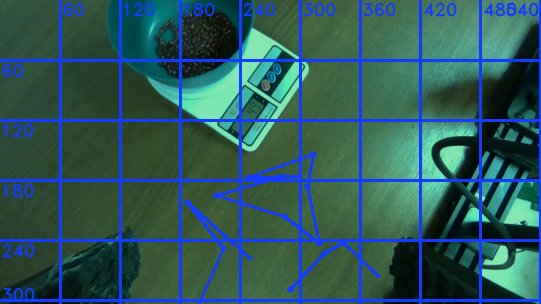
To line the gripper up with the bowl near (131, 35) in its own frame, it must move 5.4 cm up.
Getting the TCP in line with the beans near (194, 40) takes 10.3 cm to the left and 4.6 cm up.
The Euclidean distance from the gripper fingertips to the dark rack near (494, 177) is 39.9 cm.
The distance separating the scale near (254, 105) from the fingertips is 30.1 cm.
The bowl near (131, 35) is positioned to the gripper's left.
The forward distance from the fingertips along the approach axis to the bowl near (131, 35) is 29.9 cm.
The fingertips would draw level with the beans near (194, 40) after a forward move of 32.6 cm.
